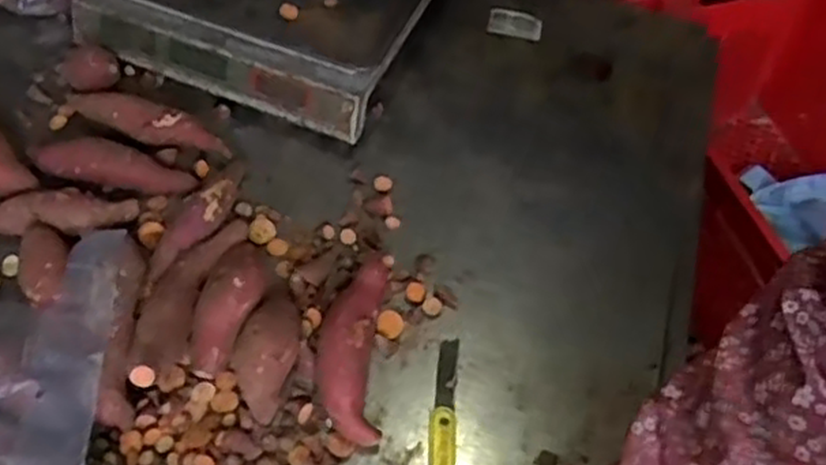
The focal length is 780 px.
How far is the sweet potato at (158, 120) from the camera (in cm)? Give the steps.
Opposite edges: (68, 95), (230, 151)
Real size ≈ 15.8 cm
Size in pixels = √((230 - 68)² + (151 - 95)²) = 171 px
Distance = focal length × real size / size in pixels = 780 × 15.8 / 171 = 72.1 cm
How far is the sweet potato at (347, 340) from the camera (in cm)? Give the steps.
Opposite edges: (374, 256), (364, 448)
Real size ≈ 14.9 cm
Size in pixels = √((374 - 364)² + (448 - 256)²) = 192 px
Distance = focal length × real size / size in pixels = 780 × 14.9 / 192 = 60.5 cm
